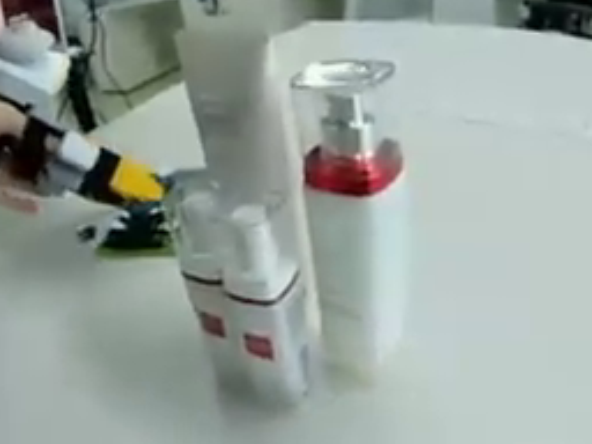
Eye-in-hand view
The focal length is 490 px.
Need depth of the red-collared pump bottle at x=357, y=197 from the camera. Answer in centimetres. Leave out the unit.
19.4
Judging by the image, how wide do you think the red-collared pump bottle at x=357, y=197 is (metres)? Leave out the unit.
0.045
